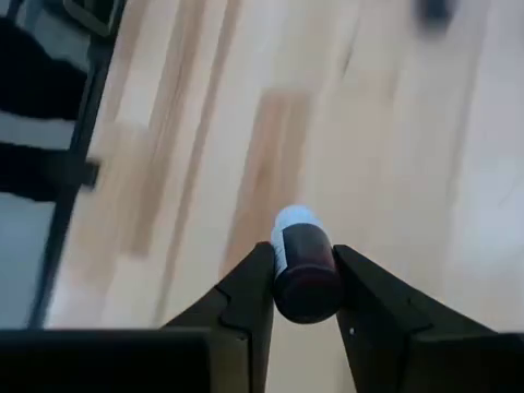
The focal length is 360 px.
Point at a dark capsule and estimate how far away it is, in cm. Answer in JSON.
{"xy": [304, 271], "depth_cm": 8.3}
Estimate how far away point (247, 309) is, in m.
0.066
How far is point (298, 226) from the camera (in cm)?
10.5
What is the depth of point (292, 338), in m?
0.224
